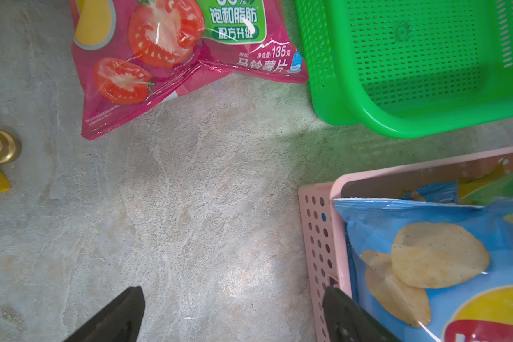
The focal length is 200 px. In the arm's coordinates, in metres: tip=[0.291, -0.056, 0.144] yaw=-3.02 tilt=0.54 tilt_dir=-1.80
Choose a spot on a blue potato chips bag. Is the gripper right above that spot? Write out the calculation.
Blue potato chips bag: at (441, 254)
Where the gripper would land: (212, 233)
Error right in the image ≈ 0.145 m
Error up in the image ≈ 0.005 m, ignoring height (the point only appears below the landing spot because of the viewpoint)
Image right, in the arm's axes = (cos(yaw), sin(yaw)) = (cos(-3.02), sin(-3.02)) = (-0.993, -0.121)
Image up, in the arm's axes = (-sin(yaw), cos(yaw)) = (0.121, -0.993)
Move = error right × image right + error up × image up = 0.145 × (-0.993, -0.121) + 0.005 × (0.121, -0.993) = (-0.143, -0.023) m
New position = tip + move = (0.291, -0.056) + (-0.143, -0.023) = (0.148, -0.079) m
Length of the move = √((-0.143)² + (-0.023)²) = 0.145 m
Lined up (within 0.02 m)? 0.145 ≥ 0.02, so no
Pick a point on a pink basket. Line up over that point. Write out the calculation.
Pink basket: at (332, 259)
Where the gripper would land: (212, 233)
Error right in the image ≈ 0.103 m
Error up in the image ≈ -0.013 m
Image right, in the arm's axes = (cos(yaw), sin(yaw)) = (cos(-3.02), sin(-3.02)) = (-0.993, -0.121)
Image up, in the arm's axes = (-sin(yaw), cos(yaw)) = (0.121, -0.993)
Move = error right × image right + error up × image up = 0.103 × (-0.993, -0.121) + (-0.013) × (0.121, -0.993) = (-0.104, 0.000) m
New position = tip + move = (0.291, -0.056) + (-0.104, 0.000) = (0.187, -0.056) m
Length of the move = √((-0.104)² + 0.000²) = 0.104 m
Lined up before moving (within 0.02 m)? 0.104 ≥ 0.02, so no
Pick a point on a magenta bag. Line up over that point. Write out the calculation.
Magenta bag: at (151, 50)
Where the gripper would land: (212, 233)
Error right in the image ≈ -0.049 m
Error up in the image ≈ 0.140 m
Image right, in the arm's axes = (cos(yaw), sin(yaw)) = (cos(-3.02), sin(-3.02)) = (-0.993, -0.121)
Image up, in the arm's axes = (-sin(yaw), cos(yaw)) = (0.121, -0.993)
Move = error right × image right + error up × image up = -0.049 × (-0.993, -0.121) + 0.140 × (0.121, -0.993) = (0.066, -0.133) m
New position = tip + move = (0.291, -0.056) + (0.066, -0.133) = (0.357, -0.189) m
Length of the move = √(0.066² + (-0.133)²) = 0.148 m
Lined up before moving (within 0.02 m)? 0.148 ≥ 0.02, so no
